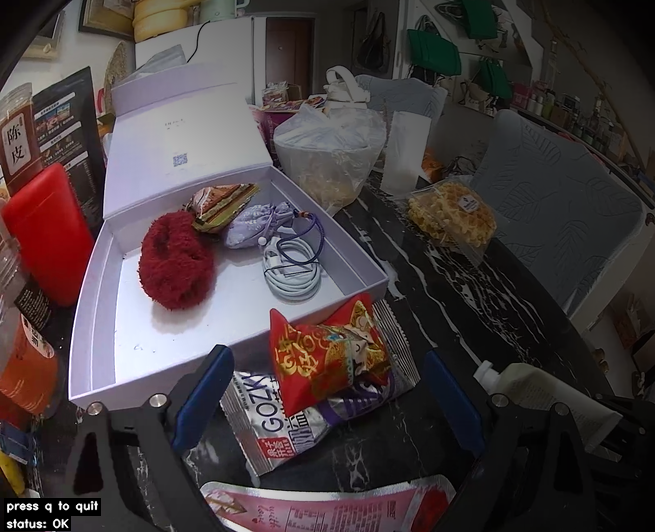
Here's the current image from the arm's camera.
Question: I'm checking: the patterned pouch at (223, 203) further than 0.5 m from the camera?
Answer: no

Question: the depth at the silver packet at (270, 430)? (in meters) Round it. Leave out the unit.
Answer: 0.11

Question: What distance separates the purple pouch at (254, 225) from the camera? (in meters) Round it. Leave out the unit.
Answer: 0.23

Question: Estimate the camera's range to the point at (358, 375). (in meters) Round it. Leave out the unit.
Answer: 0.11

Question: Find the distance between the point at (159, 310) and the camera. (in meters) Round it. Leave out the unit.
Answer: 0.19

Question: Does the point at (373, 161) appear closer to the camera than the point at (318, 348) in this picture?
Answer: no

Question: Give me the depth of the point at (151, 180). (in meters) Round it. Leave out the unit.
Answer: 0.23

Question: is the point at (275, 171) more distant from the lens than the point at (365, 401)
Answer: yes

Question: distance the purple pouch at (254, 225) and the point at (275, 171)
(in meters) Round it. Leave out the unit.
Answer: 0.09

